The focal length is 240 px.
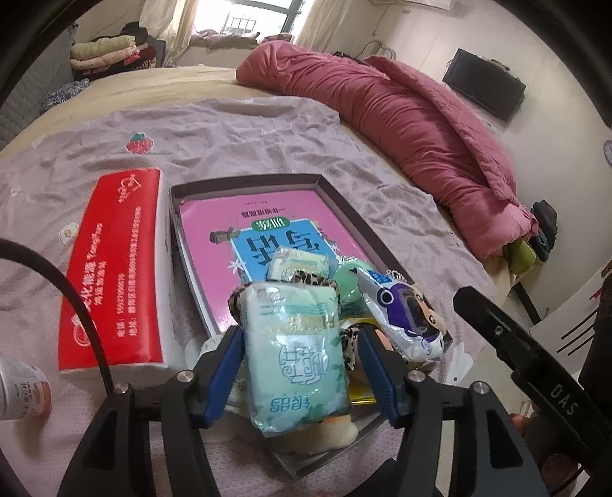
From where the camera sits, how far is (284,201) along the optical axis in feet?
1.05

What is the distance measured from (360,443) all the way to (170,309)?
189 mm

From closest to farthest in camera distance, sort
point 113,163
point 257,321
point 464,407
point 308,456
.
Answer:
point 464,407 → point 257,321 → point 308,456 → point 113,163

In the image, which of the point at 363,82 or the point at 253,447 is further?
the point at 363,82

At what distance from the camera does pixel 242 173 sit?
1.112 feet

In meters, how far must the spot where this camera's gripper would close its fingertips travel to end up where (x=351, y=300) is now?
0.08

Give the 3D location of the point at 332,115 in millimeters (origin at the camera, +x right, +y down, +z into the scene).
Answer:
(94, -488, 640)

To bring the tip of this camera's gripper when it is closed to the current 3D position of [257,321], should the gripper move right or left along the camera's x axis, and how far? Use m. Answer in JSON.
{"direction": "left", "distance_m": 0.021}

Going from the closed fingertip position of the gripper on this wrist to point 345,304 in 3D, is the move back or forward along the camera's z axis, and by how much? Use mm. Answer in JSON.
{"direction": "forward", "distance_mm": 64}

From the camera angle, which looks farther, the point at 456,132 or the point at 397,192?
the point at 456,132

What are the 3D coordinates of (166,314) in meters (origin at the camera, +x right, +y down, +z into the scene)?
(-0.079, 0.028, 0.117)

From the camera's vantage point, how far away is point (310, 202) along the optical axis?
0.34m

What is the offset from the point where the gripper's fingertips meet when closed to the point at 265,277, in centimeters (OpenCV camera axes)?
(-3.7, -2.4, 10.4)

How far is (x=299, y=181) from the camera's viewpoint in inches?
13.38

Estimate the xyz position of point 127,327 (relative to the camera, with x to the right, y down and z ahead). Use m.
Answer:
(-0.089, 0.031, 0.092)

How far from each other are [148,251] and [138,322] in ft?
0.16

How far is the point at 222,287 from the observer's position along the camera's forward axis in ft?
0.70

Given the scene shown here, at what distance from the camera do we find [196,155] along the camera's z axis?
33.3 centimetres

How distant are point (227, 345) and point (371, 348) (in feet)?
0.21

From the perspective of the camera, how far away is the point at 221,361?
87 mm

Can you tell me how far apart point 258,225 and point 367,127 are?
0.64m

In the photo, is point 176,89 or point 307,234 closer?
point 307,234

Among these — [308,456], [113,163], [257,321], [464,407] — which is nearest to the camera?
[464,407]

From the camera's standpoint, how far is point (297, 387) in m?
0.10

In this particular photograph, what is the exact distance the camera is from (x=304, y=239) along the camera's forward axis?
0.29 metres

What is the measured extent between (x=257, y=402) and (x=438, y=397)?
0.251 feet

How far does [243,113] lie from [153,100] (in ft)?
1.08
